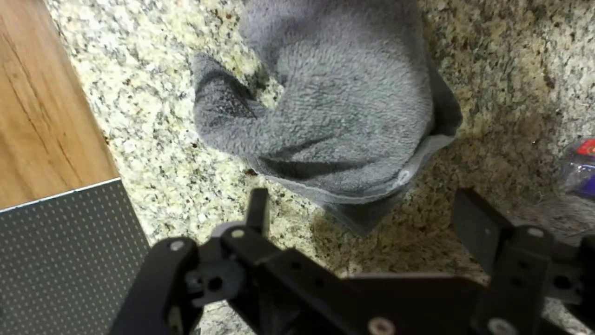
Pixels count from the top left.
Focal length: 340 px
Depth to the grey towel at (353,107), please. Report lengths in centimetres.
18.6
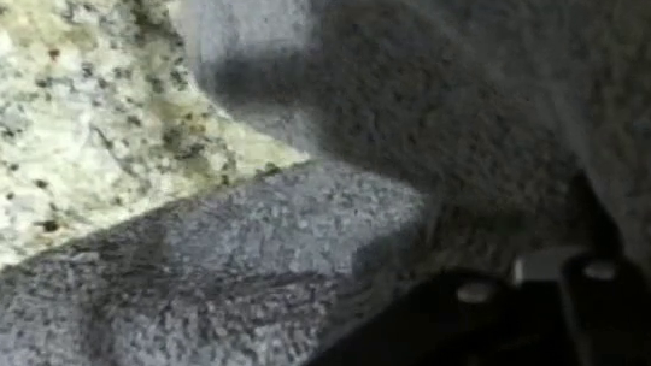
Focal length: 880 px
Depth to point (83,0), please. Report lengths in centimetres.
30.9
